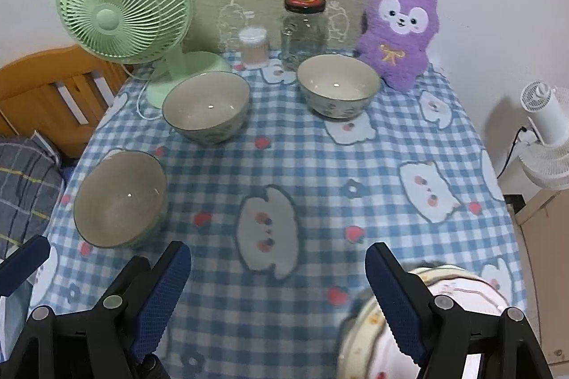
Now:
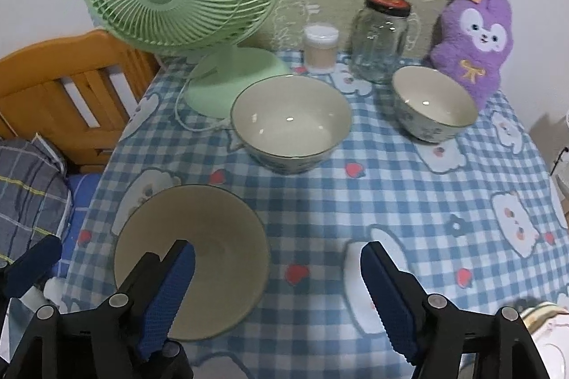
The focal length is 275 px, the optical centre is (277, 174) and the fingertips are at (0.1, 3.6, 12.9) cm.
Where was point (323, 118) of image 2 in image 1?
[235, 103]
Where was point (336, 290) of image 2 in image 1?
[229, 232]
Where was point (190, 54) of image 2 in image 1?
[146, 61]
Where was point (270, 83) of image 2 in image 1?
[194, 80]
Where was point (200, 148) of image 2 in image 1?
[150, 132]
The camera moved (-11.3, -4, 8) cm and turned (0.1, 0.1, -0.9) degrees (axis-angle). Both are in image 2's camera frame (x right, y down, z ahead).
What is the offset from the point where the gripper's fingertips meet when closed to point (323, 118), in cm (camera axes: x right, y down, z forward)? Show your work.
In image 1: (235, 103)
Lens distortion: small
Without the rotation = (235, 103) rotated by (-0.1, -0.1, 0.9) degrees = (236, 103)
Disparity in x = 236 − 323 = -87 px
Pixels from centre = 236 − 277 = -41 px
Depth = (focal length × move right − pixels from centre × move ahead) ÷ disparity = (275 × (-11.3) − (-41) × 8) ÷ (-87) = (-3107.5 − (-328)) ÷ (-87) = -2779.5 ÷ (-87) = 31.9 cm
Right of the camera ≈ 5.6 cm
Down from the camera ≈ -6.7 cm
From the fingertips = (right, down, depth) − fingertips = (5.6, -6.7, 31.9) − (0.1, 3.6, 12.9) = (5.5, -10.3, 19.0) cm
Between the fingers? no
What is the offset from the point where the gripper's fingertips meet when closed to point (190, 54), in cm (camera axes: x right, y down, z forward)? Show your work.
In image 1: (146, 61)
Lens distortion: too large to triangulate
Depth ≈ 28.9 cm
Right of the camera ≈ -10.2 cm
Down from the camera ≈ -14.0 cm
From the fingertips = (right, down, depth) − fingertips = (-10.2, -14.0, 28.9) − (0.1, 3.6, 12.9) = (-10.3, -17.6, 16.0) cm
Between the fingers? no
